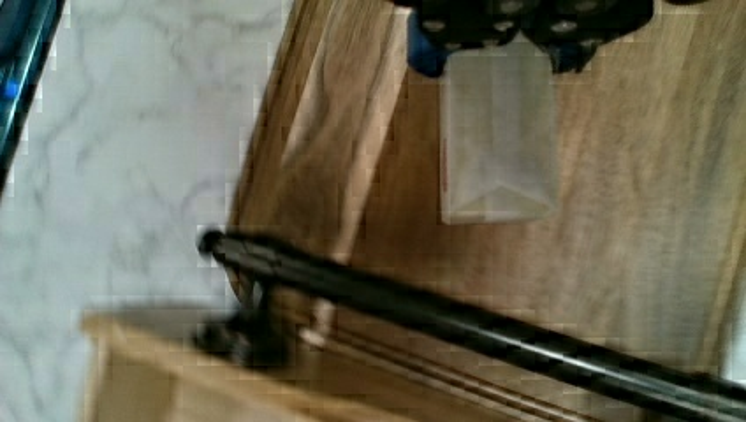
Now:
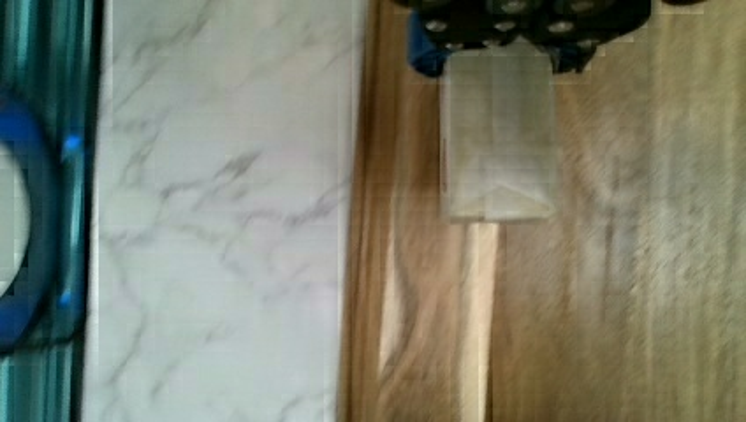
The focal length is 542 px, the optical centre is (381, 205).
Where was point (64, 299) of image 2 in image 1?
[20, 67]
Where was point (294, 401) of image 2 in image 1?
[199, 189]
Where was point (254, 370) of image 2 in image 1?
[171, 155]
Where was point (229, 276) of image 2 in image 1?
[171, 71]
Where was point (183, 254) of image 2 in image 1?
[136, 44]
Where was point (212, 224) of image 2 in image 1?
[168, 23]
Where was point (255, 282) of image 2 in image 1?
[193, 79]
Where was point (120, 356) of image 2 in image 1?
[55, 125]
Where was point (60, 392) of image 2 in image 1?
out of view
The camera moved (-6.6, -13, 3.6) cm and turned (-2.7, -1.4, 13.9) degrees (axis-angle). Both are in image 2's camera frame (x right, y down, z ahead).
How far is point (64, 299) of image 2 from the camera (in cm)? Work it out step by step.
In image 1: (20, 67)
Lens distortion: small
With the camera's turn undone = (20, 67) rotated by (2.7, 1.4, -13.9) degrees = (10, 131)
Disparity in y = 131 - 299 = -168 px
Pixels from centre = 131 - 205 = -74 px
Depth = (focal length * move down - pixels from centre * move ahead) / disparity = (542 * (-13) - (-74) * 3.6) / (-168) = (-7046 - (-266.4)) / (-168) = -6779.6 / (-168) = 40.4 cm
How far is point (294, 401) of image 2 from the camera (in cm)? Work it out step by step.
In image 1: (199, 189)
Lens distortion: small
With the camera's turn undone = (199, 189) rotated by (2.7, 1.4, -13.9) degrees = (212, 206)
Disparity in y = 206 - 401 = -195 px
Pixels from centre = 206 - 205 = 1 px
Depth = (focal length * move down - pixels from centre * move ahead) / disparity = (542 * (-13) - 1 * 3.6) / (-195) = (-7046 - 3.6) / (-195) = -7049.6 / (-195) = 36.2 cm
